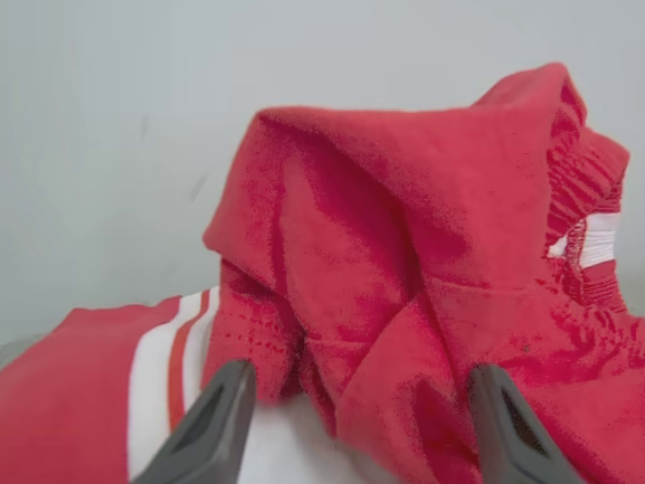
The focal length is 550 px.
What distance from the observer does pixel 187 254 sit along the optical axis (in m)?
0.375

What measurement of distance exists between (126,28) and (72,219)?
0.112 m

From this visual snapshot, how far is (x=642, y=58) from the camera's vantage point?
405mm

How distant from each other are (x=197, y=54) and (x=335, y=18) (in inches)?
3.14

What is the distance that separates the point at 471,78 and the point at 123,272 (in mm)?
260

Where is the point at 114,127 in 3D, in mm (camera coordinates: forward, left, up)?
(325, 115, 61)

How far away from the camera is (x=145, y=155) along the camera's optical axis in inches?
13.27

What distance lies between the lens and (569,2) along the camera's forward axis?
36.7 centimetres

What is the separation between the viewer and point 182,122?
0.334m

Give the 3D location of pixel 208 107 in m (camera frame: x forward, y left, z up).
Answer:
(0.335, 0.065, 0.075)

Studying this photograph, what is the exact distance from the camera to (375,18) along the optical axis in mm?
339

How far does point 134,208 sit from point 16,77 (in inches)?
3.47

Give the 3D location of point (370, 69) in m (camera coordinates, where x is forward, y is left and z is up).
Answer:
(0.351, -0.029, 0.102)

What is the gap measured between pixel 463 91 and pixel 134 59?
201 mm

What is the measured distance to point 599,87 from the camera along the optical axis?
0.406 meters

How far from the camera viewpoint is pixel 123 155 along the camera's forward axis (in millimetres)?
333

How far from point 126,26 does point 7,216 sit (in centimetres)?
12.6

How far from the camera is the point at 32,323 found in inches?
14.41
